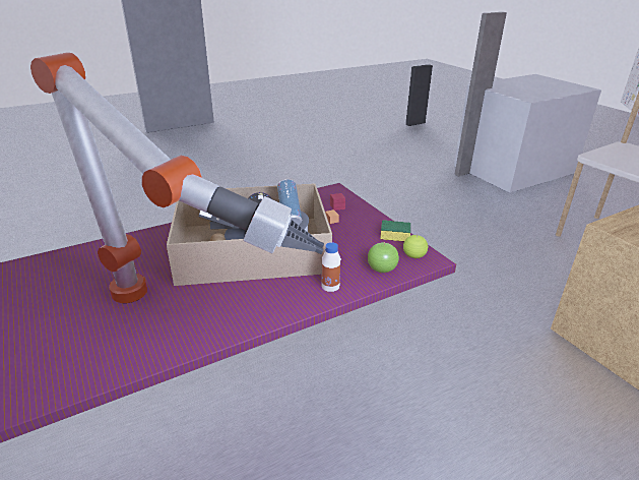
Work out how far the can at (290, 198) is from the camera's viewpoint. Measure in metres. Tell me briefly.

1.29m, roughly.

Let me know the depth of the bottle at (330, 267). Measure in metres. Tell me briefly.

About 1.14m.

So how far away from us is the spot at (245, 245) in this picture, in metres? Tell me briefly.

Estimated at 1.17m.

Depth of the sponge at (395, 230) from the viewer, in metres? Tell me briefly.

About 1.37m from the camera.

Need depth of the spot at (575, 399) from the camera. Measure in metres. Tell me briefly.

Roughly 1.67m from the viewpoint.

